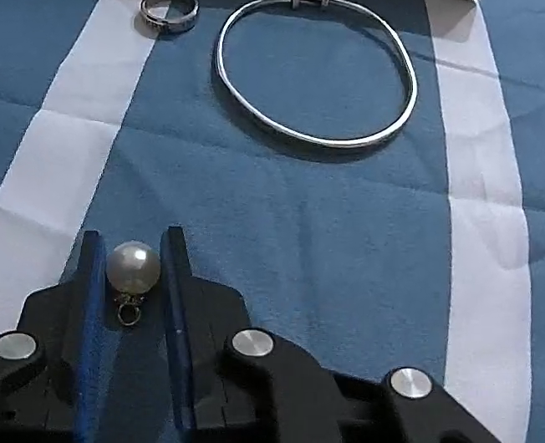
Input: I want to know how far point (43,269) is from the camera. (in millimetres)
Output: 123 millimetres
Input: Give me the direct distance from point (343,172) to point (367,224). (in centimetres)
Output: 1.7 centimetres
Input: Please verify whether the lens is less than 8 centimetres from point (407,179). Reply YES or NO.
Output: NO
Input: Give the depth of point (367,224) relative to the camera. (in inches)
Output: 5.6 inches
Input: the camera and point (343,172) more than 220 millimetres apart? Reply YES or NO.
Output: NO
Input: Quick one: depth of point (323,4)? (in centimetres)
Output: 18.1 centimetres
